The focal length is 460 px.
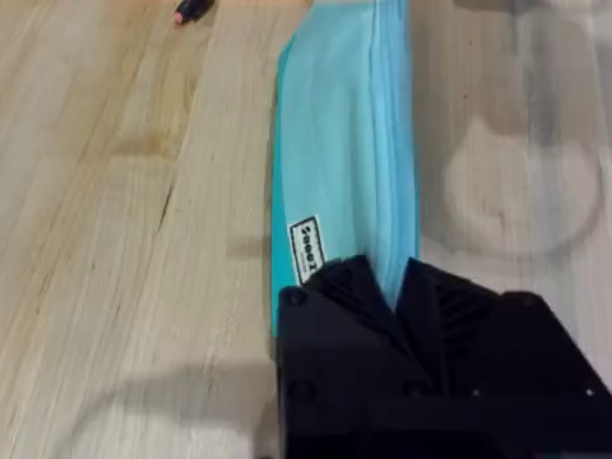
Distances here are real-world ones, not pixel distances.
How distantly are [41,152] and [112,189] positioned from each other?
60mm

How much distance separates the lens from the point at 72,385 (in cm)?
24.6

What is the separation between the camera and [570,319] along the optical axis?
278 millimetres

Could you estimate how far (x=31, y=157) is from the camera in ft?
0.984

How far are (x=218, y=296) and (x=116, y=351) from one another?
0.065 m

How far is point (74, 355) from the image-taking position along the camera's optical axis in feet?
0.827

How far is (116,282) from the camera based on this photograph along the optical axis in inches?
10.63

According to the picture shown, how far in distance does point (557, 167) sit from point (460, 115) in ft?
0.230

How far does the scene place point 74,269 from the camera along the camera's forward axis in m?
0.271

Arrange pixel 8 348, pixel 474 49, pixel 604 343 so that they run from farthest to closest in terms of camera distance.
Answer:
pixel 474 49
pixel 604 343
pixel 8 348

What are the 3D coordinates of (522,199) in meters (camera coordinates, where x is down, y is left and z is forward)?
(-0.019, -0.136, 0.306)

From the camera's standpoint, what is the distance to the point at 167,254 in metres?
0.278

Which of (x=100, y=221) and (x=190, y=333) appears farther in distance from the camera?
(x=100, y=221)

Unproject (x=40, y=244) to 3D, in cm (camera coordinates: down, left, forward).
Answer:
(0.9, 16.5, 27.7)

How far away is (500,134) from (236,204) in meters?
0.184

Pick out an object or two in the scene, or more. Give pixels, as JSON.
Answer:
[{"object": "bag", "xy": [343, 140]}, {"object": "small white label", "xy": [304, 250]}]

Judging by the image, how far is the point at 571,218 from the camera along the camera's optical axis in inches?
11.91

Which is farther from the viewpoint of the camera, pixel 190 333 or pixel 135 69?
pixel 135 69
